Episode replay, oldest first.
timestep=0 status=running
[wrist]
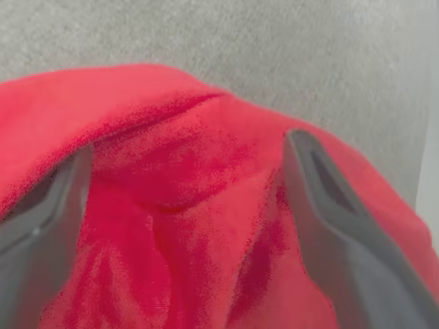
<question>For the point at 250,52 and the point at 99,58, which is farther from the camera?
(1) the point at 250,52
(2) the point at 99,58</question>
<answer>1</answer>
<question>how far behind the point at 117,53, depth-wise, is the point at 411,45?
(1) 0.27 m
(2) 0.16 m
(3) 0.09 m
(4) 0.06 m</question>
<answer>3</answer>
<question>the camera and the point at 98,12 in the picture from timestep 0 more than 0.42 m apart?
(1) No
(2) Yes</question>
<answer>1</answer>
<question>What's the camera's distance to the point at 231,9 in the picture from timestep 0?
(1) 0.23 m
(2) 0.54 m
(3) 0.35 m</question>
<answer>1</answer>
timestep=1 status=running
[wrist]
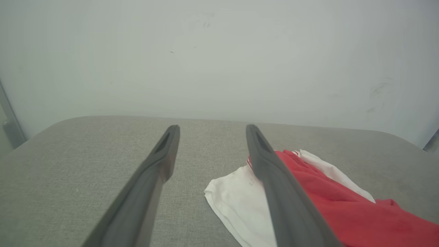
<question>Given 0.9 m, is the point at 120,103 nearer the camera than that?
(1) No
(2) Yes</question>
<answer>2</answer>
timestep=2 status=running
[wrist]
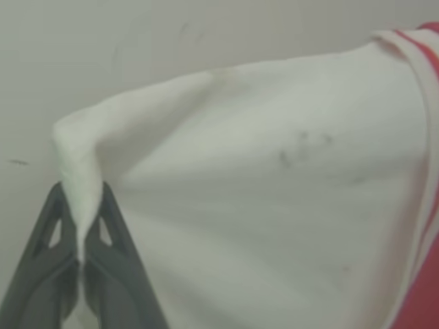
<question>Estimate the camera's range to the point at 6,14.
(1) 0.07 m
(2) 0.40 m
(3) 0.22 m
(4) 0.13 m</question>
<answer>3</answer>
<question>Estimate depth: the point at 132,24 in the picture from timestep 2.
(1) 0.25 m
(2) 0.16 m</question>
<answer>1</answer>
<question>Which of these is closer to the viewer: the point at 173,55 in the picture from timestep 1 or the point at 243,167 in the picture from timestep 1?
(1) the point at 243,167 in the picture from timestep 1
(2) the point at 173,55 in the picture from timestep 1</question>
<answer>1</answer>
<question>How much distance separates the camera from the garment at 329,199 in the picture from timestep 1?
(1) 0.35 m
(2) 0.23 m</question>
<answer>2</answer>
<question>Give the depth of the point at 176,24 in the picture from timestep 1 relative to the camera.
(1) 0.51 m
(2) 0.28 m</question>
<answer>1</answer>
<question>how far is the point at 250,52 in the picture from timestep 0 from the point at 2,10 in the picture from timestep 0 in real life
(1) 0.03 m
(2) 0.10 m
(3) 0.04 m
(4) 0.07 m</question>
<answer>2</answer>
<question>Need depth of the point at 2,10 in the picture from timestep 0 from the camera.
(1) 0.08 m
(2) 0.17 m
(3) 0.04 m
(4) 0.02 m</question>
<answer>2</answer>
